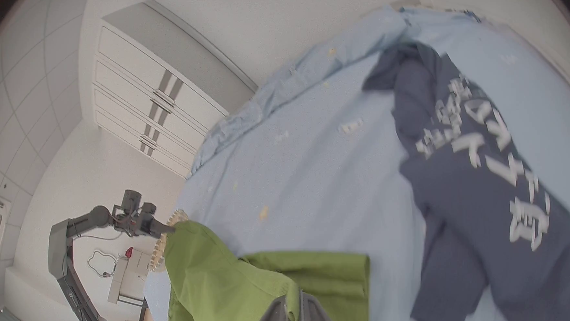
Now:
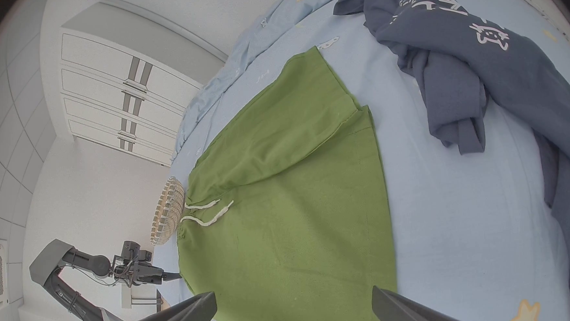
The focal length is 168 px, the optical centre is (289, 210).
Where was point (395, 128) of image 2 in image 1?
[386, 284]
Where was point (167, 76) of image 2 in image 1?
[196, 96]
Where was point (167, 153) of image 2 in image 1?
[184, 166]
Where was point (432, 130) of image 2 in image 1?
[412, 317]
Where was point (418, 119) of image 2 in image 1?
[411, 283]
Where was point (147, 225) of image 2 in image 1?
hidden
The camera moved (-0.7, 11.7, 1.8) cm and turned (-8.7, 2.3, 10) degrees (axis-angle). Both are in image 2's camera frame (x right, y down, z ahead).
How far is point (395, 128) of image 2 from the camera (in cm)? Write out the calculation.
In image 1: (386, 284)
Lens distortion: too large to triangulate
Estimated depth: about 14.1 cm
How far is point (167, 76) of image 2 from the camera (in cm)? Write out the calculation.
In image 1: (196, 96)
Lens distortion: too large to triangulate
Estimated depth: about 90.1 cm
